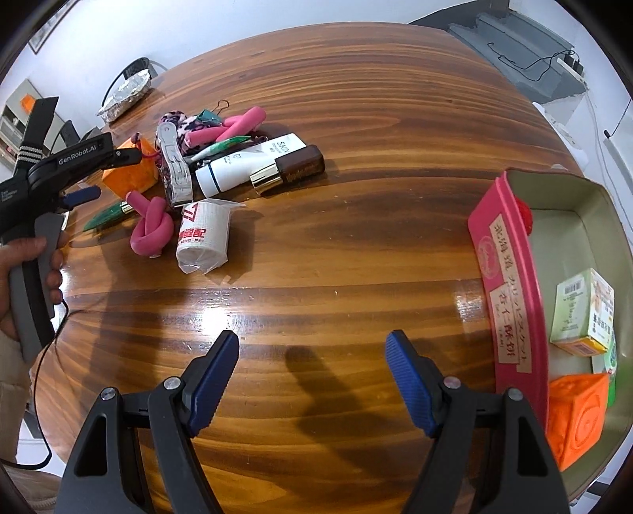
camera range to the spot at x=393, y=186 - 6.9 inches
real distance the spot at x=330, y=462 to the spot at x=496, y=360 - 5.0 inches
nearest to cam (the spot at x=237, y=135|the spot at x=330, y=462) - the spot at x=330, y=462
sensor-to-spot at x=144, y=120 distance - 12.5 inches
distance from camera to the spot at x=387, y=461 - 4.5 inches
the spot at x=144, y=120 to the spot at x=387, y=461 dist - 23.1 inches
